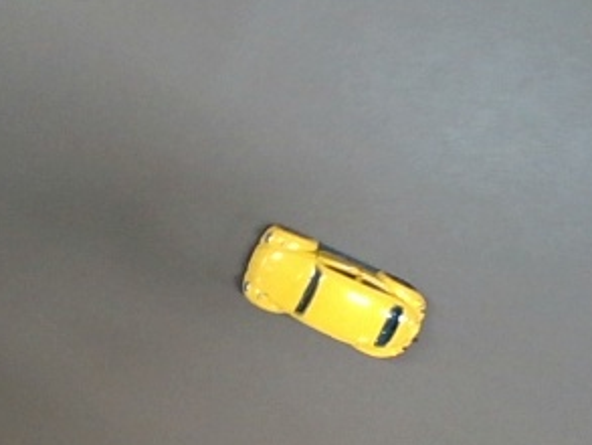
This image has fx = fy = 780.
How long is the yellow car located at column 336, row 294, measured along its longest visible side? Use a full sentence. The actual length of the yellow car located at column 336, row 294 is close to 10.1 cm.
